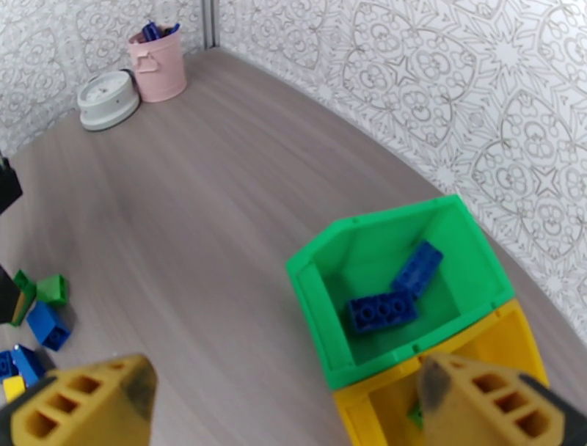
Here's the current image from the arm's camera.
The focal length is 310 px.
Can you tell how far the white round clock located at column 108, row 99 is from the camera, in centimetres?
38.3 cm from the camera.
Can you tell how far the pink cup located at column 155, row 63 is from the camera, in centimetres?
39.2 cm from the camera.
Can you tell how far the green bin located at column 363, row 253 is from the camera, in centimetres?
29.0 cm from the camera.
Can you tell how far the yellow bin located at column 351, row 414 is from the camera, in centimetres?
19.5 cm from the camera.
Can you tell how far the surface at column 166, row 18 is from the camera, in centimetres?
51.0 cm from the camera.
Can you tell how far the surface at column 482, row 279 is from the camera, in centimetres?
24.6 cm from the camera.
